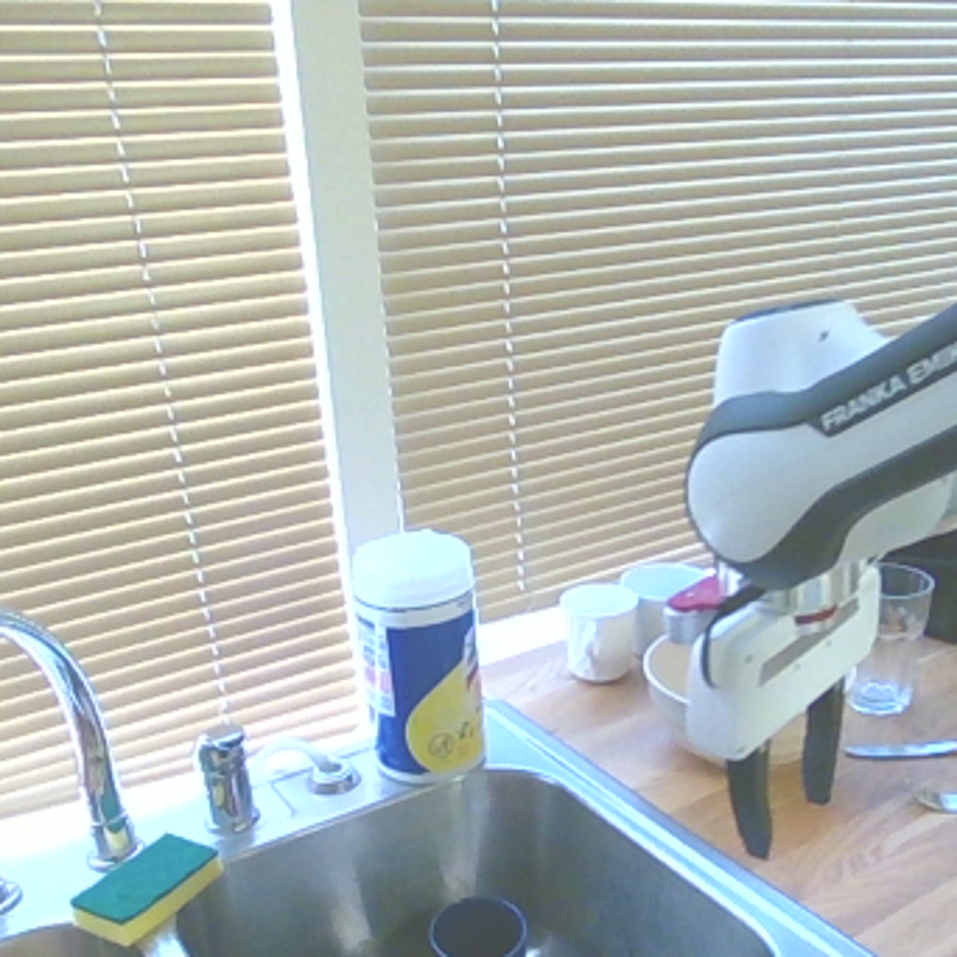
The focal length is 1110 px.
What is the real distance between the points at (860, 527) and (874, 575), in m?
0.229
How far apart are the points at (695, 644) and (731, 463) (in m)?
0.155
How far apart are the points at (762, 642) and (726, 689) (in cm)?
3.8
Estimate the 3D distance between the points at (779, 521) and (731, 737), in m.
0.174
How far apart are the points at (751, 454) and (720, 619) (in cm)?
14.3
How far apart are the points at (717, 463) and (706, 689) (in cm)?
16.6
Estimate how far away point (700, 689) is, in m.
0.666
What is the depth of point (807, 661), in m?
0.715
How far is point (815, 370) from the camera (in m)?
0.624
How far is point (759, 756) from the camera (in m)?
0.701
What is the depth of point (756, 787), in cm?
71.3
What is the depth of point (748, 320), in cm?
64.2
